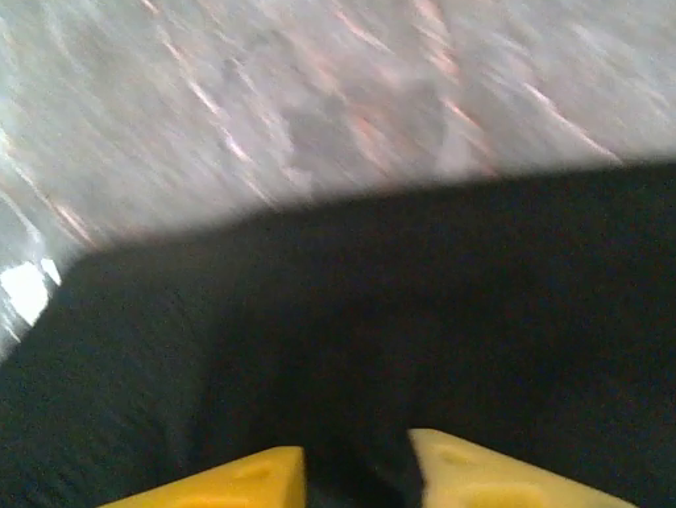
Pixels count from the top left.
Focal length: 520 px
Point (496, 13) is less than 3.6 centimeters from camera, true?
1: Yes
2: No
2
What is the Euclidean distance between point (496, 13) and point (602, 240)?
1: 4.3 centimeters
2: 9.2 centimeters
1
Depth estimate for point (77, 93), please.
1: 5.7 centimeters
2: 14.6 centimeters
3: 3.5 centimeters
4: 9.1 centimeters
4
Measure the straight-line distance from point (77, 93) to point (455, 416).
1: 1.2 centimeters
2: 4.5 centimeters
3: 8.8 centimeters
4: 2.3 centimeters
3
